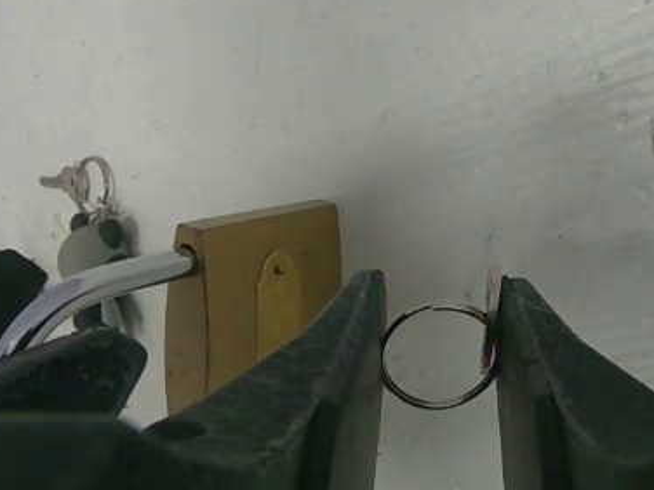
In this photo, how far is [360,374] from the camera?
0.341 ft

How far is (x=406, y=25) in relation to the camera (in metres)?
0.201

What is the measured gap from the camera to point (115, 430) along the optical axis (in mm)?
40

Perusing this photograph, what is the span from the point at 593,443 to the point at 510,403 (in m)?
0.048

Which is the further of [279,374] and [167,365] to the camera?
[167,365]

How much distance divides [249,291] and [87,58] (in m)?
0.147

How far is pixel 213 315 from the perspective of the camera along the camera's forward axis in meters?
0.199

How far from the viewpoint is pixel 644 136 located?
0.530 feet

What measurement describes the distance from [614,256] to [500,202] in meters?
0.033

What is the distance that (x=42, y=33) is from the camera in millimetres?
322

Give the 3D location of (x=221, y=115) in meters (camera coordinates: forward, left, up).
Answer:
(0.258, 0.034, 0.043)

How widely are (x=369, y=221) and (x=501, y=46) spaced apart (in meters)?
0.065

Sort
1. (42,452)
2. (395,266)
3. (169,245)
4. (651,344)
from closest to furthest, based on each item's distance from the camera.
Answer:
(42,452) < (651,344) < (395,266) < (169,245)

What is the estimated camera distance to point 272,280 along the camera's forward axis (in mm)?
210

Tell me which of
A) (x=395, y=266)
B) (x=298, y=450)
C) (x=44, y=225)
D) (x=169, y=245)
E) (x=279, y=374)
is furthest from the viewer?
(x=44, y=225)

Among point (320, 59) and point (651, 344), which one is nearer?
point (651, 344)

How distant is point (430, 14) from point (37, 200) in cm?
21.5

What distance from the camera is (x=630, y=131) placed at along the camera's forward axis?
164mm

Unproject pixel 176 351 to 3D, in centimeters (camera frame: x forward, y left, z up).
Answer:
(20.9, 3.8, -2.8)

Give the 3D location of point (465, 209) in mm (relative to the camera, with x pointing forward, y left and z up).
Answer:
(198, -37, 10)

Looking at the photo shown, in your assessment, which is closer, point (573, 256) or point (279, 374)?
point (279, 374)

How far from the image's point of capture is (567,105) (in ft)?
0.569

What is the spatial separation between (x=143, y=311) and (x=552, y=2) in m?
0.199
